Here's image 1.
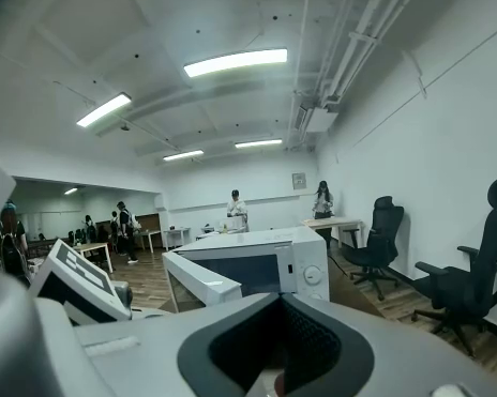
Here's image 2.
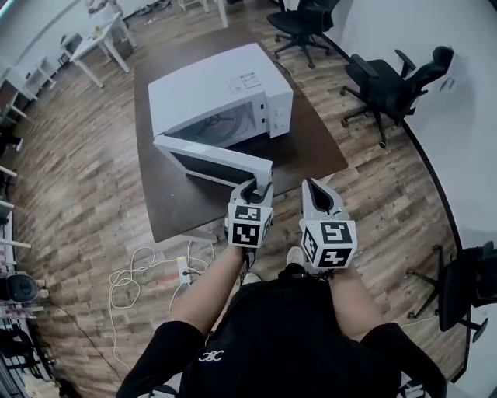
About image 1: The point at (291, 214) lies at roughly 5.21m from the camera.
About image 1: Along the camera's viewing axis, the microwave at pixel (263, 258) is 0.40m out.
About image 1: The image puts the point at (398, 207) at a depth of 1.38m.
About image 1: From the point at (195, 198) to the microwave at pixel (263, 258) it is 5.62m.
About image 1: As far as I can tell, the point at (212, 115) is 3.82m from the camera.
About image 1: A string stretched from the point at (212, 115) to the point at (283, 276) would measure 4.20m.
